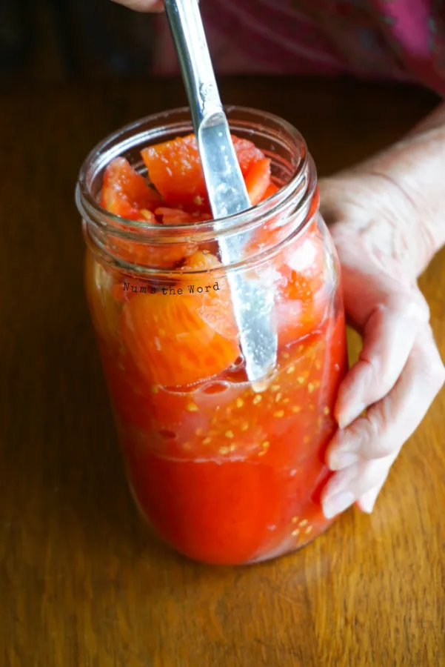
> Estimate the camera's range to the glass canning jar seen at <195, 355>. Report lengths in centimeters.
38.3 cm
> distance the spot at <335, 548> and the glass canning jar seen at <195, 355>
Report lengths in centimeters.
12.1 cm
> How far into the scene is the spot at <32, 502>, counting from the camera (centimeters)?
48.1 cm
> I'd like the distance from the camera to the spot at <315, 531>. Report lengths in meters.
0.456 m
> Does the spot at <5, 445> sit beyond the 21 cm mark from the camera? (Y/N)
Y
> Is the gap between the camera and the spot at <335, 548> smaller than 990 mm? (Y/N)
Y
